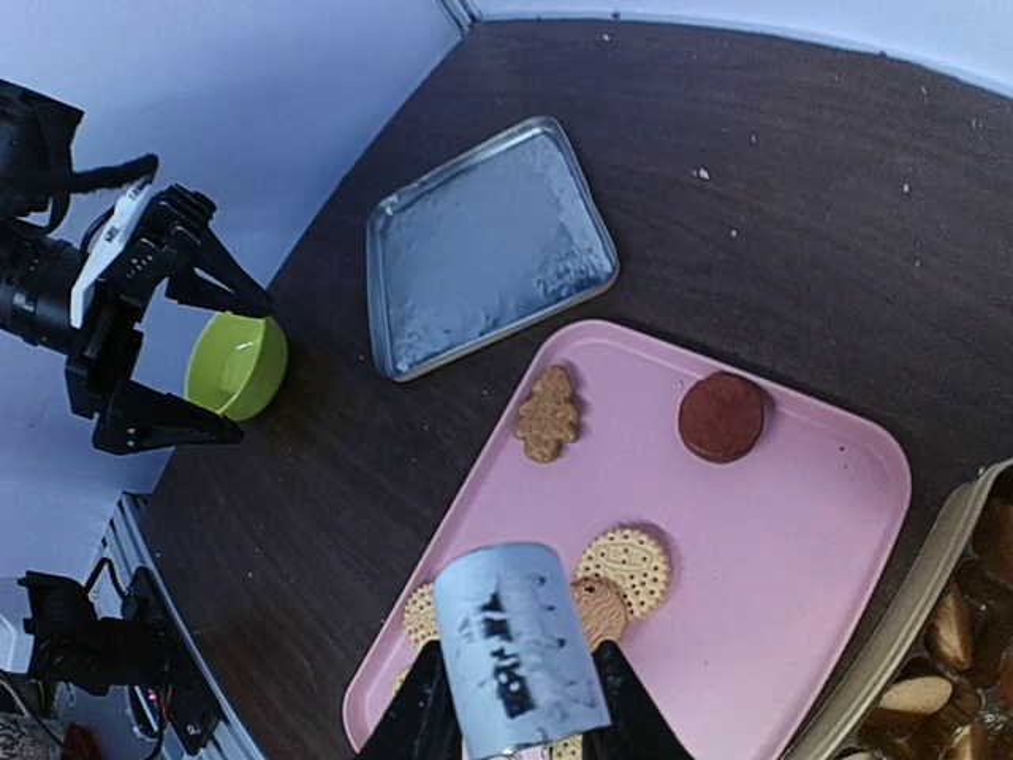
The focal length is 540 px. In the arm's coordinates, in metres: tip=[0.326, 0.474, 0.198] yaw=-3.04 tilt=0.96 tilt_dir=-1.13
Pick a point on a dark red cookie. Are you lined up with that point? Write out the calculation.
Dark red cookie: pixel (724, 415)
Where the gripper would land if lowered straight down: (681, 633)
Gap right in the picture: about 0.036 m
Gap up in the picture: about 0.102 m
Picture right, in the arm's axes = (cos(yaw), sin(yaw)) = (cos(-3.04), sin(-3.04)) = (-0.995, -0.101)
Picture up, in the arm's axes = (-sin(yaw), cos(yaw)) = (0.101, -0.995)
Move = gap right * picture right + gap up * picture up = 0.036 * (-0.995, -0.101) + 0.102 * (0.101, -0.995) = (-0.026, -0.105) m
Goal = tip + move = (0.326, 0.474) + (-0.026, -0.105) = (0.300, 0.369) m
Distance to move = sqrt((-0.026)^2 + (-0.105)^2) = 0.108 m
Lined up (within 0.02 m)? 0.108 >= 0.02, so no
